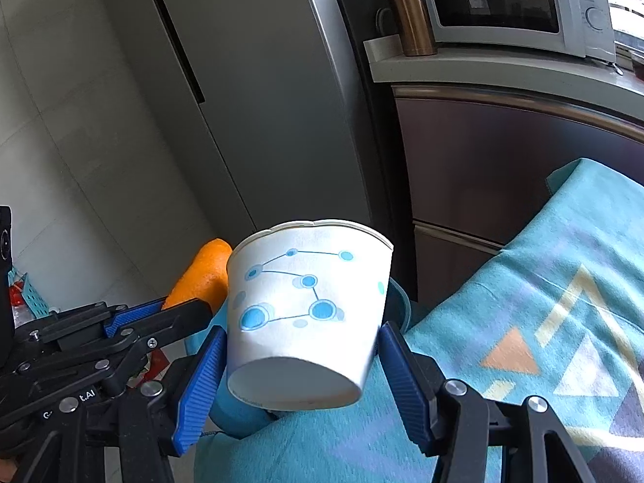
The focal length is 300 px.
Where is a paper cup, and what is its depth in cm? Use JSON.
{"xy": [307, 309], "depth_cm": 10.4}
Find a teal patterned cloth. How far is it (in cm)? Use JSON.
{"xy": [519, 333], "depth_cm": 13.5}
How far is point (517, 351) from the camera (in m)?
0.128
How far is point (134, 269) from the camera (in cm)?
120.2
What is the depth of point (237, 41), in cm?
50.7
